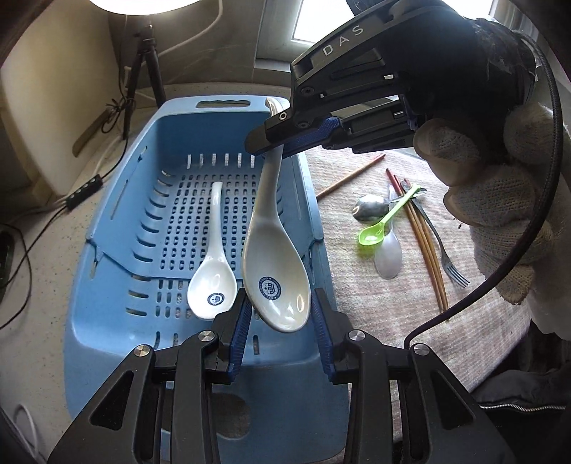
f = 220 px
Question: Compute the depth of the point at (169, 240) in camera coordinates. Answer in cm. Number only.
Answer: 20.6

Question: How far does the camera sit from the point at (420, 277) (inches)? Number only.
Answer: 8.3

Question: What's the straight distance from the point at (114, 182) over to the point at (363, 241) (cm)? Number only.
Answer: 24.1

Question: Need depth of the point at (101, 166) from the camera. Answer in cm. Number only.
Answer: 24.6

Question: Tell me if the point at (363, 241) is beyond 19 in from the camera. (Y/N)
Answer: N.

